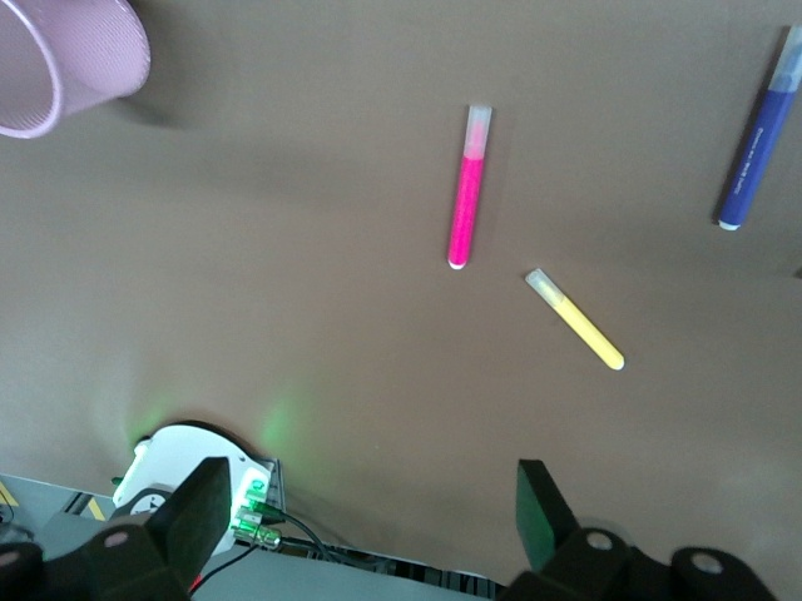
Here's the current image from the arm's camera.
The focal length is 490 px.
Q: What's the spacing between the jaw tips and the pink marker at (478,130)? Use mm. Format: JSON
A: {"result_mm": 271}
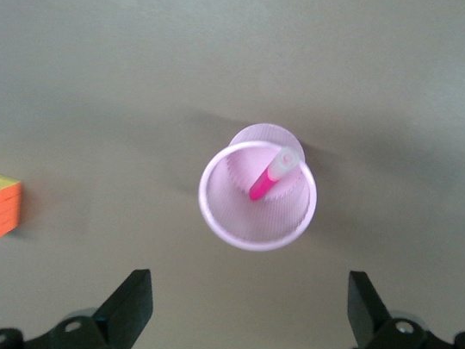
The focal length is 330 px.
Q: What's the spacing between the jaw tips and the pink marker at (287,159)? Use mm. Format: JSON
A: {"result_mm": 110}
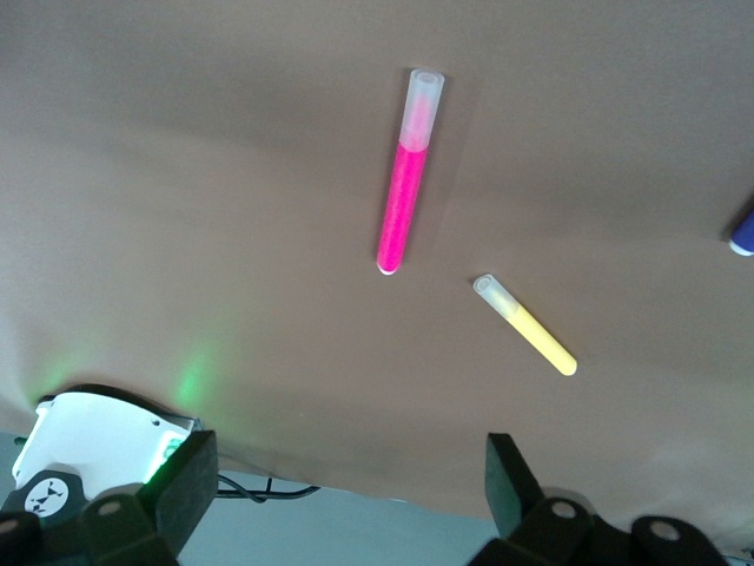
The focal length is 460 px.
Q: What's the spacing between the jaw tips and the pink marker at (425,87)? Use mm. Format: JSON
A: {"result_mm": 164}
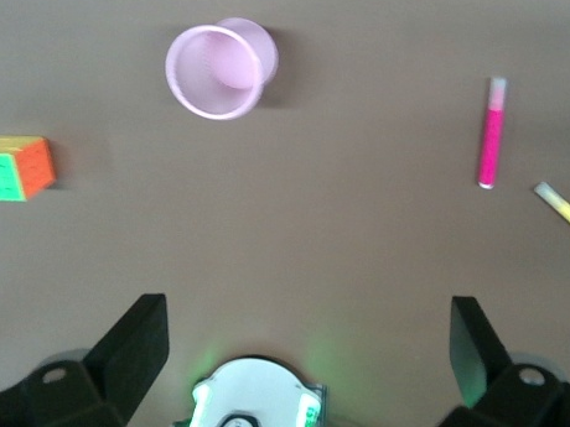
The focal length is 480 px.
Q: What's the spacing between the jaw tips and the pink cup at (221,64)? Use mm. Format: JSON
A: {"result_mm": 428}
